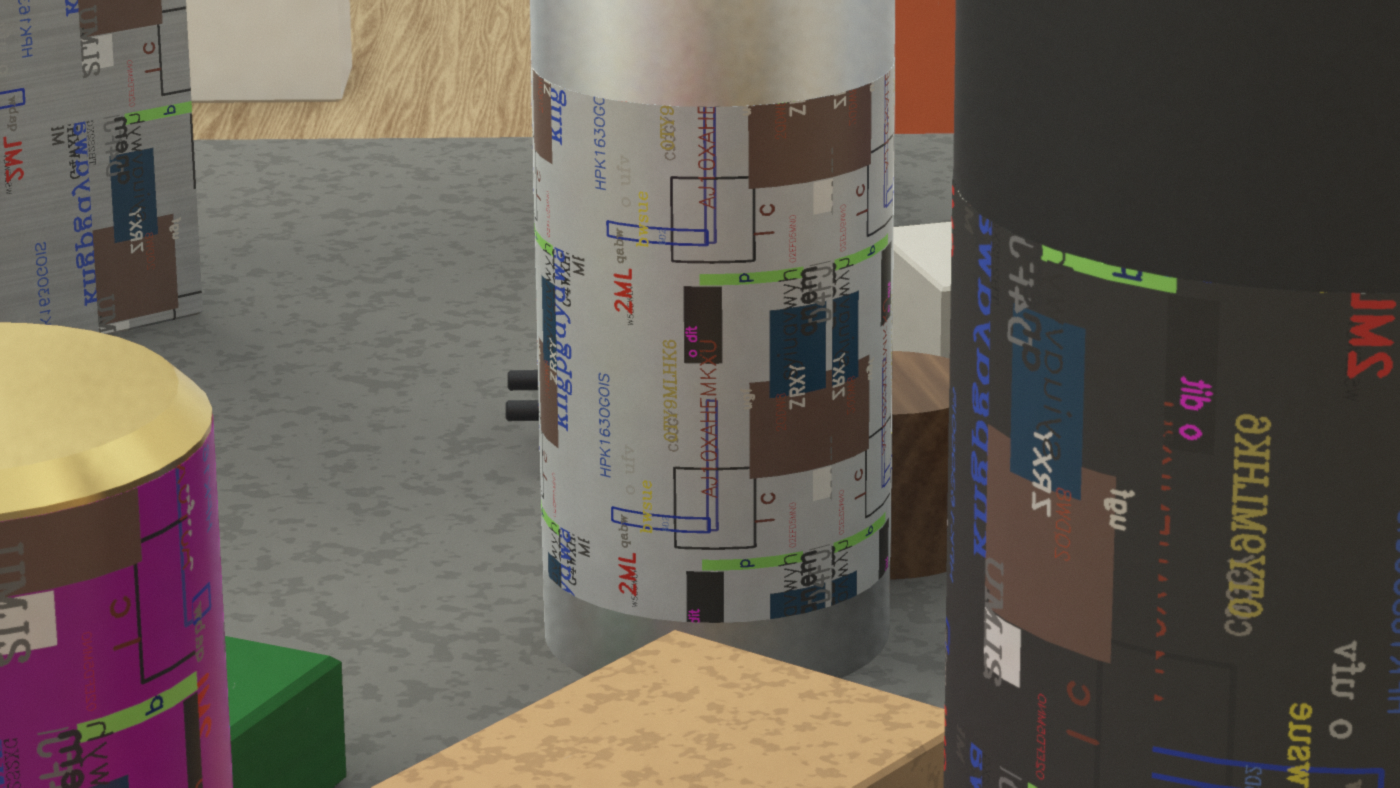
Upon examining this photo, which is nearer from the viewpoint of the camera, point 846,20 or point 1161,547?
point 1161,547

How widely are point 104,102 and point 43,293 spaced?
4.5cm

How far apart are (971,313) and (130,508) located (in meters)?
0.10

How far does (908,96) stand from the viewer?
3619 millimetres

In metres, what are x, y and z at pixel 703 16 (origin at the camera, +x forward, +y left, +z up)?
(0.654, -0.001, 0.064)

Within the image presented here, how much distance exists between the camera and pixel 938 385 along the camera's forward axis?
2.470 feet

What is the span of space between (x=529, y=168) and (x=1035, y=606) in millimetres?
582

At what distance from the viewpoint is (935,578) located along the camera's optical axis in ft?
2.46

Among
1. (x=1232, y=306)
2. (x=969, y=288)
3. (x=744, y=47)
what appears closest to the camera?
(x=1232, y=306)

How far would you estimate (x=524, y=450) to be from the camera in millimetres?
818

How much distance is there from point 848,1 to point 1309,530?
0.834 feet

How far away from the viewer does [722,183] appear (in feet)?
2.18

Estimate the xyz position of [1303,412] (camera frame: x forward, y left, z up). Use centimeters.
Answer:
(42.2, -6.6, -0.2)

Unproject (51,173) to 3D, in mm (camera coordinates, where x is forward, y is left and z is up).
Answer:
(871, 146, 49)

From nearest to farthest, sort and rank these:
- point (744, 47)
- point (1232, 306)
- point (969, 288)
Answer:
point (1232, 306) < point (969, 288) < point (744, 47)

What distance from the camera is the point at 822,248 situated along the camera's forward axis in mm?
674

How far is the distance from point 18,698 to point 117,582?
18 mm

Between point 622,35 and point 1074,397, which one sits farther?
point 622,35

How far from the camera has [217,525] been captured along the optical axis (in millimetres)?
496

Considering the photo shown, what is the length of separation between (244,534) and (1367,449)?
15.29 inches

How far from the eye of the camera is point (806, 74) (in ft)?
2.17

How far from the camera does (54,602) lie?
1.532 ft

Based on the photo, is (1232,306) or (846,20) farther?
(846,20)
